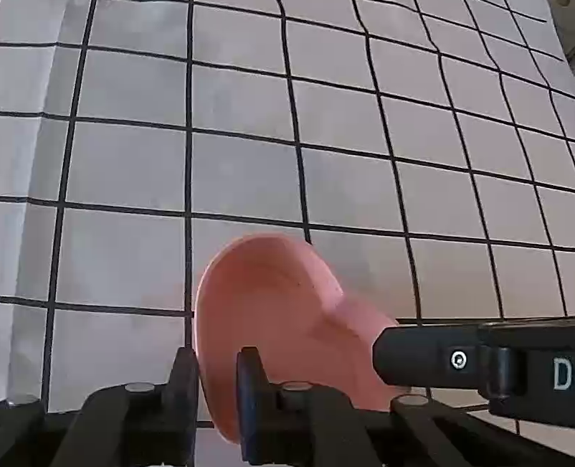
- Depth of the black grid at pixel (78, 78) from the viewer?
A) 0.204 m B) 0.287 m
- A
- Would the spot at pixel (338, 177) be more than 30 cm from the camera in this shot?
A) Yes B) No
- B
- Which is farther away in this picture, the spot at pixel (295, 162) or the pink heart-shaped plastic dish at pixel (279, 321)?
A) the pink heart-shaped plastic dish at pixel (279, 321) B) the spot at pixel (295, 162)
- B
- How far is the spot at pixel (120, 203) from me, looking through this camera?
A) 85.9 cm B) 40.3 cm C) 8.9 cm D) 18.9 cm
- D
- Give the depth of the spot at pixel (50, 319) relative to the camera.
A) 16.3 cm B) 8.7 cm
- A
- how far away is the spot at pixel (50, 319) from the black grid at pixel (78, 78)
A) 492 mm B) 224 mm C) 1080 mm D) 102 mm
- D
